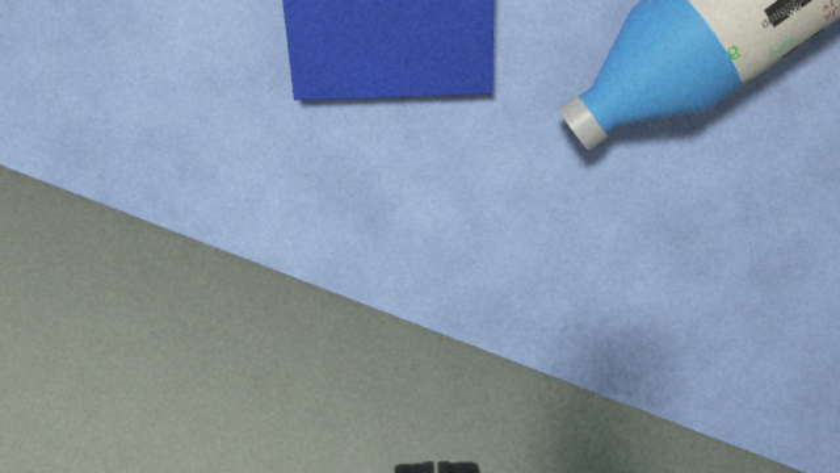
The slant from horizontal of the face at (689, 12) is 45°.
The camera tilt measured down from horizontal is 62°.
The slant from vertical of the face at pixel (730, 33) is 80°.
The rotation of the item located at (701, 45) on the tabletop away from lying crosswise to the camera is 39°.
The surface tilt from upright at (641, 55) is 40°.
